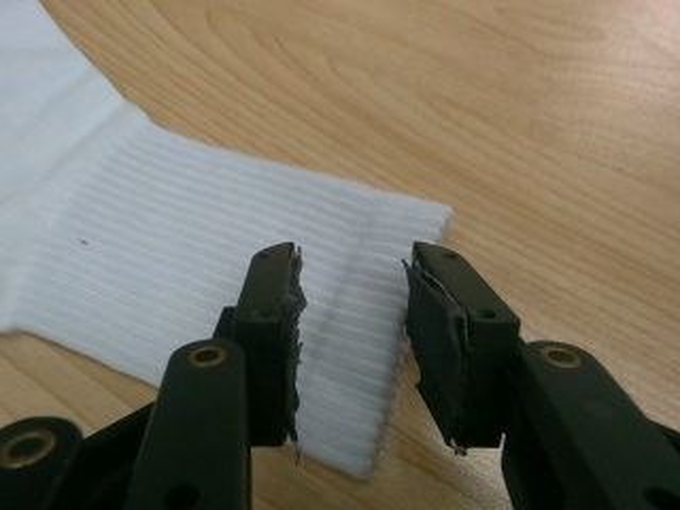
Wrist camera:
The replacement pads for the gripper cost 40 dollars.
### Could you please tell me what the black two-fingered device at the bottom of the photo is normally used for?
It is normally used for gripping and picking up objects.

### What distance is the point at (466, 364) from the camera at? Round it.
7 centimetres.

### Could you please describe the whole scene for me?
A white piece of fabric with a ribbed end lies on a light brown surface with a wood-grain pattern. In the foreground, two black gripper fingers with worn, ragged inner pads are held open above the fabric.

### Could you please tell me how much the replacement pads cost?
The replacement pads cost 40 dollars.

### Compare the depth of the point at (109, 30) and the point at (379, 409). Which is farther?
The point at (109, 30).

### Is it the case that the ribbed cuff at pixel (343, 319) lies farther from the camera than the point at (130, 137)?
No.

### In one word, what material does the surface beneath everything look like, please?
Wood

